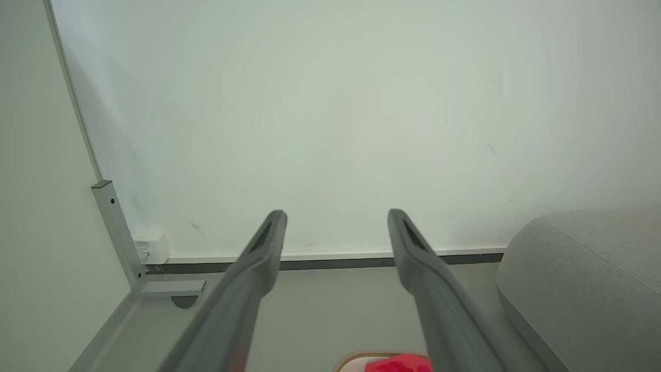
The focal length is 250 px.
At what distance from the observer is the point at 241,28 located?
1.858 ft

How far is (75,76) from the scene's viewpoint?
572 millimetres

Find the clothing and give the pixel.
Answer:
(397, 365)

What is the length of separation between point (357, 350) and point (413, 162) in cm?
52.4

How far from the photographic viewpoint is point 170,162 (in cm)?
68.1

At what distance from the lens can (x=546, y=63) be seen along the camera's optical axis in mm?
649

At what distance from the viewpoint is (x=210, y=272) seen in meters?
0.829

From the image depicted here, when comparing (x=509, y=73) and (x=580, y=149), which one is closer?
(x=509, y=73)

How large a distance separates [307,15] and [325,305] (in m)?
0.751

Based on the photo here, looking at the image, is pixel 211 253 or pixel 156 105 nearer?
pixel 156 105

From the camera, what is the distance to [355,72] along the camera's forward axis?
0.627 meters

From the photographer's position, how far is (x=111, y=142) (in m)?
0.645

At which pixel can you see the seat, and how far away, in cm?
[588,279], 44.3 cm

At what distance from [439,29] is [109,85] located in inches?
32.22

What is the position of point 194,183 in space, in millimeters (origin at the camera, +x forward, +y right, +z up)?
(711, -390, 41)

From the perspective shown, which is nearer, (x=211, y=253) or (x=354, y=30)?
(x=354, y=30)

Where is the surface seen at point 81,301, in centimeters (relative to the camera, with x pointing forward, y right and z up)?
(49.3, -52.0, -21.6)

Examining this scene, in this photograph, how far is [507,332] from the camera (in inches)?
25.78

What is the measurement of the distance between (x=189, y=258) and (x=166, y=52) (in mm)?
592
